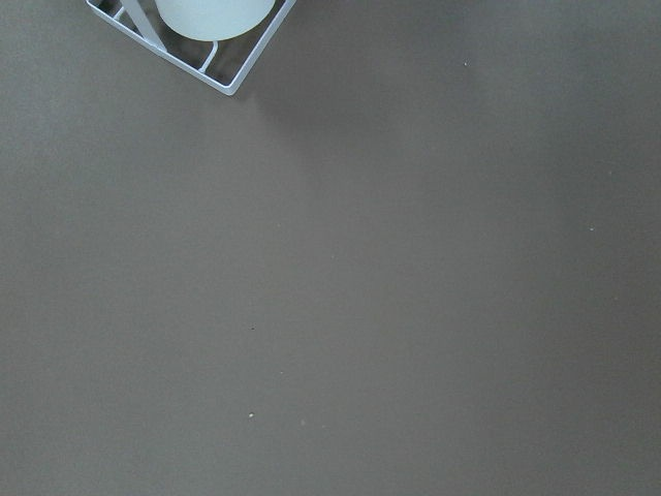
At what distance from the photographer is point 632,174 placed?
0.381 metres

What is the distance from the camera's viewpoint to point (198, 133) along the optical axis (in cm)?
37.2

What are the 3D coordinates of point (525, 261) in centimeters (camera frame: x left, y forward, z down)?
(-15.0, 37.1, 0.9)

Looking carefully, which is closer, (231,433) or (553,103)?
(231,433)

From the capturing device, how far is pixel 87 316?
1.166ft

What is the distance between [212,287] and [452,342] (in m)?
0.186

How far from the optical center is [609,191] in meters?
0.379

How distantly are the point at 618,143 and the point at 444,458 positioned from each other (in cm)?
28.2

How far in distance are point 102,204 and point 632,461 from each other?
44.4 cm

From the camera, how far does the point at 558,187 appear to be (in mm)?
378

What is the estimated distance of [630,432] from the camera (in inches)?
14.19

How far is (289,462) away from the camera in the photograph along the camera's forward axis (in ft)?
1.149

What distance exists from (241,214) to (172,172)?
62 mm

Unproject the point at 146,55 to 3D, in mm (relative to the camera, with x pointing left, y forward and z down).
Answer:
(145, 377, -154)

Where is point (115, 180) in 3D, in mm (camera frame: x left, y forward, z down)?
(164, 366, -54)

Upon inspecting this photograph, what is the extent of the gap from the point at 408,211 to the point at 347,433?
0.173 m

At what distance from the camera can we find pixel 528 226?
0.374 meters

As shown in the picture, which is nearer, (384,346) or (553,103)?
(384,346)

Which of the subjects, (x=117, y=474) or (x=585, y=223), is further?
(x=585, y=223)

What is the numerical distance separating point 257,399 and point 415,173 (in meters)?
0.209

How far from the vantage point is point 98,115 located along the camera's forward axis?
0.370m
